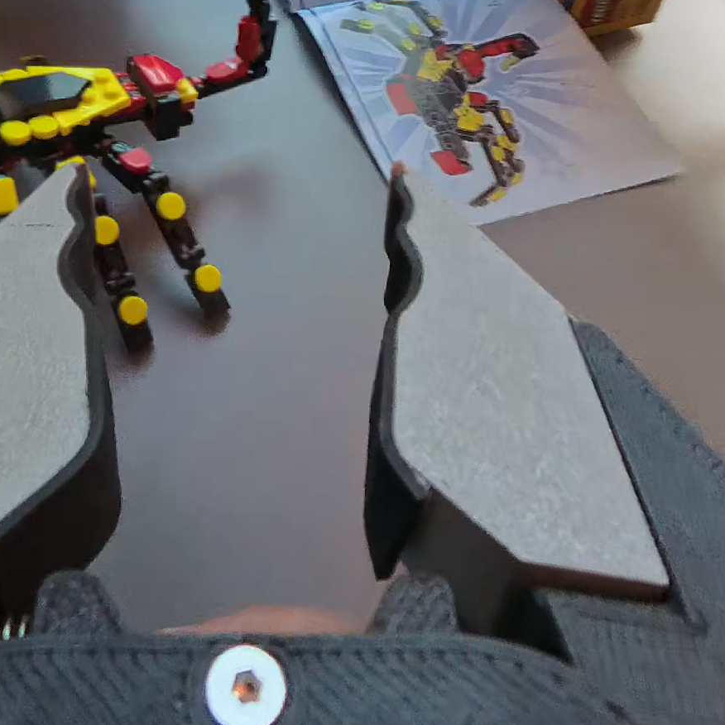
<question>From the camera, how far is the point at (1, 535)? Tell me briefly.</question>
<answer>Approximately 63 mm.</answer>
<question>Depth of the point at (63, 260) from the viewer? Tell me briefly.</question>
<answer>It's roughly 94 mm from the lens.</answer>
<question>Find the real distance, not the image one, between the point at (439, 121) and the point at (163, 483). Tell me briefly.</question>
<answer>Approximately 163 mm.</answer>
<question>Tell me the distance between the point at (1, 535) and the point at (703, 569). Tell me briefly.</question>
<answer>approx 66 mm</answer>
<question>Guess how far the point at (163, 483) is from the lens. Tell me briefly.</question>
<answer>That's 176 mm.</answer>
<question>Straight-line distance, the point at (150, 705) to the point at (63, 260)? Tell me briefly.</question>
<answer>Best guess: 64 mm.</answer>
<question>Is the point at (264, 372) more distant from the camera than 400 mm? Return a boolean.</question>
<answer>false</answer>
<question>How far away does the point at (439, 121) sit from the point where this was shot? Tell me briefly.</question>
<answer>It's about 247 mm away.</answer>
